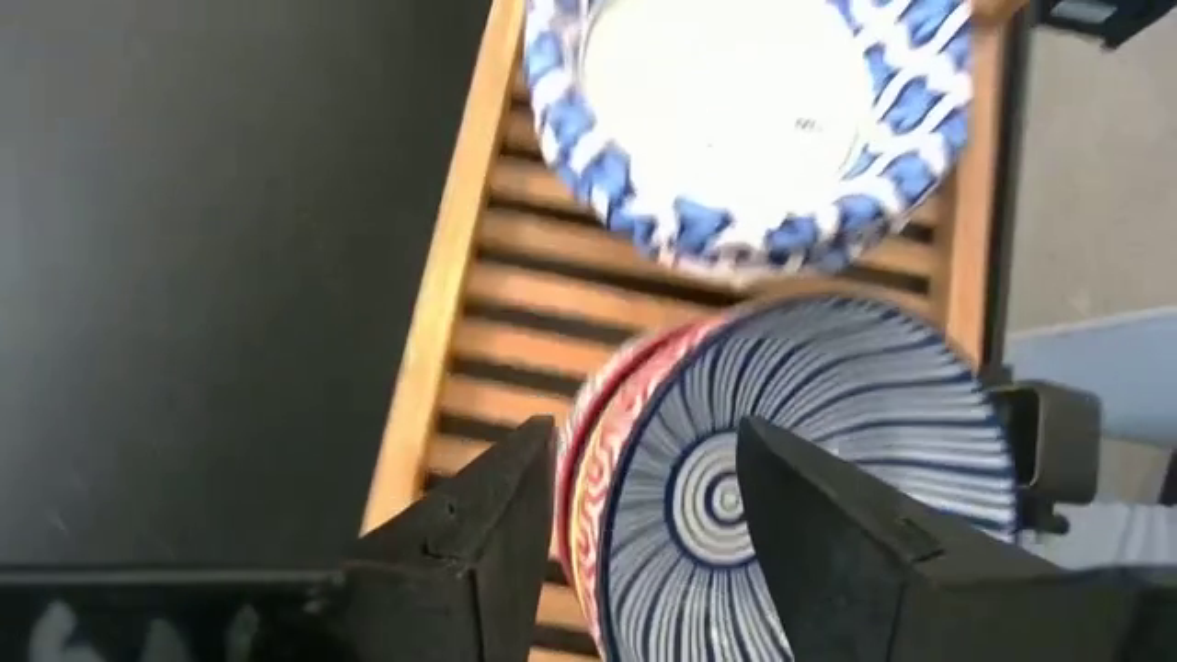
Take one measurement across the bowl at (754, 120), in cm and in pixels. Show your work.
True size ≈ 16.2 cm
Edge pixels: (539, 139), (964, 139)
Apparent size = 964 - 539 = 425 px
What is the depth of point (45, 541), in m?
0.258
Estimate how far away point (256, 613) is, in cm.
3.6
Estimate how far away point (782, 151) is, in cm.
26.7
